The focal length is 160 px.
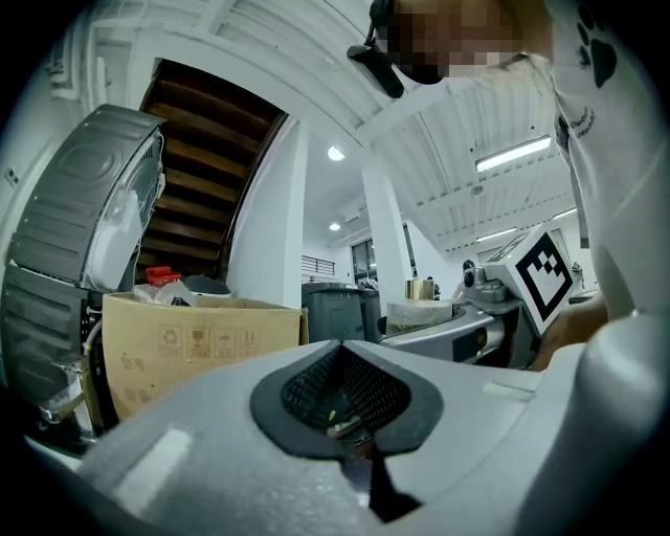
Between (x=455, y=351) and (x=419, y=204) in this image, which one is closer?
(x=455, y=351)

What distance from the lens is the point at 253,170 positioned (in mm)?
1290

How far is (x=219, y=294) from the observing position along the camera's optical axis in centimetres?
102.8

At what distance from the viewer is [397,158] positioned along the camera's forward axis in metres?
1.737

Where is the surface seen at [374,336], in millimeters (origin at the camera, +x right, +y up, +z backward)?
(342, -673, -1426)

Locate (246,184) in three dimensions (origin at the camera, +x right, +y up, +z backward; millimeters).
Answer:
(-910, 812, -1338)

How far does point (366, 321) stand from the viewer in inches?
58.59

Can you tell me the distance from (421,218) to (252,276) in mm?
2956

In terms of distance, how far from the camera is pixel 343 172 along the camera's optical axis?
405.8 cm

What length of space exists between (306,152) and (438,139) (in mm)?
1610

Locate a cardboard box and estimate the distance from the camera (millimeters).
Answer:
(200, 347), 253 millimeters

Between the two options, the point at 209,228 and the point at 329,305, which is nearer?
the point at 329,305

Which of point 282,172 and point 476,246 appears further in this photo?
point 476,246

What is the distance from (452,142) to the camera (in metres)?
1.392

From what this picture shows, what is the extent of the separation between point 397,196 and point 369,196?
2.843ft

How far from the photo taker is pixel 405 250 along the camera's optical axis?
1.300 meters

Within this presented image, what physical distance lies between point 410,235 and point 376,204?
17.013 ft

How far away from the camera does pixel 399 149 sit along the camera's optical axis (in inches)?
62.78
